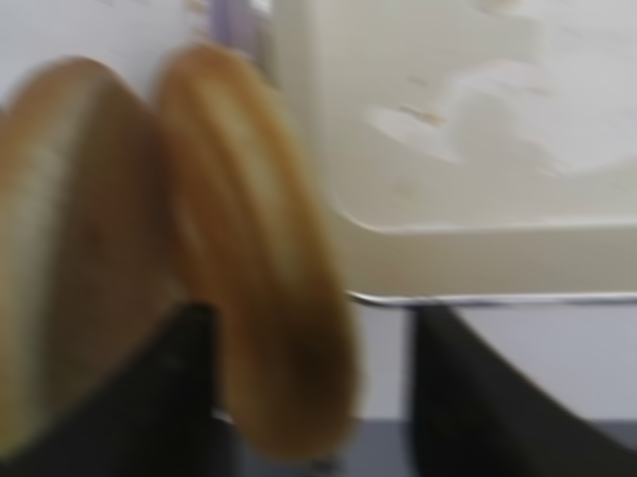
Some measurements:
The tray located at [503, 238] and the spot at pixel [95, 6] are one hundred thirty millimetres apart.
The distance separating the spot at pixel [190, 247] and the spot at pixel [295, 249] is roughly fifty-five millimetres.
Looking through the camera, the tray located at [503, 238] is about two hundred thirteen millimetres away.
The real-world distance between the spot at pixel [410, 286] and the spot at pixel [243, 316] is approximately seventy millimetres.
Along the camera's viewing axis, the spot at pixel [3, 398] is one hundred twenty-five millimetres out.
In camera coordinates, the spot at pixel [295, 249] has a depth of one hundred twenty-seven millimetres.
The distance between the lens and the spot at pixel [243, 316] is one hundred forty-five millimetres.
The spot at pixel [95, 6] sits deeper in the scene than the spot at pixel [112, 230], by forty millimetres.
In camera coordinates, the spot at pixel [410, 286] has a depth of two hundred three millimetres.
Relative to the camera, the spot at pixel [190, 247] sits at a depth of one hundred seventy-five millimetres.
